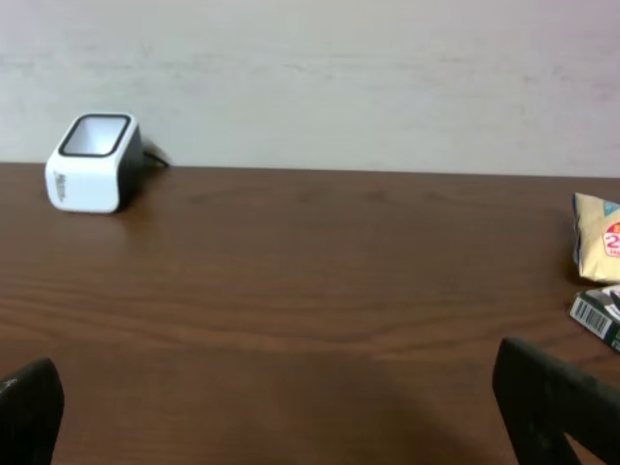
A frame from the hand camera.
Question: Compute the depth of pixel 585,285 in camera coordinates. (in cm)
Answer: Approximately 41.8 centimeters.

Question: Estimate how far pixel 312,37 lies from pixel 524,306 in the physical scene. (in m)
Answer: Approximately 0.387 meters.

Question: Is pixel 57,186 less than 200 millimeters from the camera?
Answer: No.

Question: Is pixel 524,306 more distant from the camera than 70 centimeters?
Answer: No.

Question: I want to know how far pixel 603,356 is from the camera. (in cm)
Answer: Approximately 34.2 centimeters.

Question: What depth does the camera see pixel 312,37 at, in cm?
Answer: Approximately 53.7 centimeters.

